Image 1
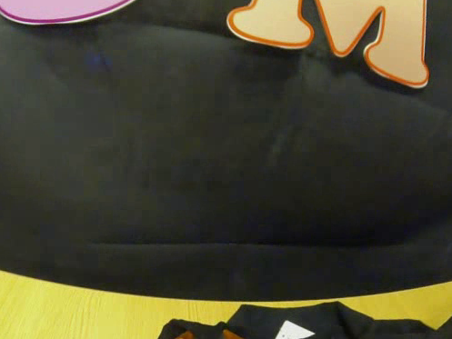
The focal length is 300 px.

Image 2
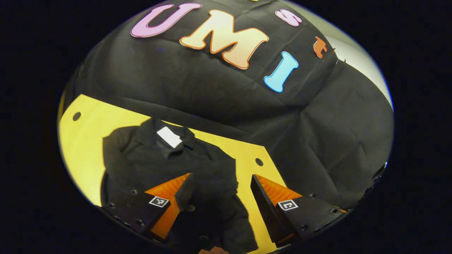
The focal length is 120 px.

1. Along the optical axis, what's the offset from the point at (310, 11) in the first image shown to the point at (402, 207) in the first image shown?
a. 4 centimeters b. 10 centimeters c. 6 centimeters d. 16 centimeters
d.
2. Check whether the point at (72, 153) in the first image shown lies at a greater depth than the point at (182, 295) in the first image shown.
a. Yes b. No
b.
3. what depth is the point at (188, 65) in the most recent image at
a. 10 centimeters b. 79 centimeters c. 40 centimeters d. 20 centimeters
c.
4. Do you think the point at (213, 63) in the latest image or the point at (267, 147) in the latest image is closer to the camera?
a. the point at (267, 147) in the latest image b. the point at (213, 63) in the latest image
b.
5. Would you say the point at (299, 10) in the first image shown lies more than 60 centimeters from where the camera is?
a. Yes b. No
b.
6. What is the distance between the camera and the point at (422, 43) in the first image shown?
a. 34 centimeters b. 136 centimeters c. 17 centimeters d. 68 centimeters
a.
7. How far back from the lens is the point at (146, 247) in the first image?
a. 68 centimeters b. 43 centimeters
b.
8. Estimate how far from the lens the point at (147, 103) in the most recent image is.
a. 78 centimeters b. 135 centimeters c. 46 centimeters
c.
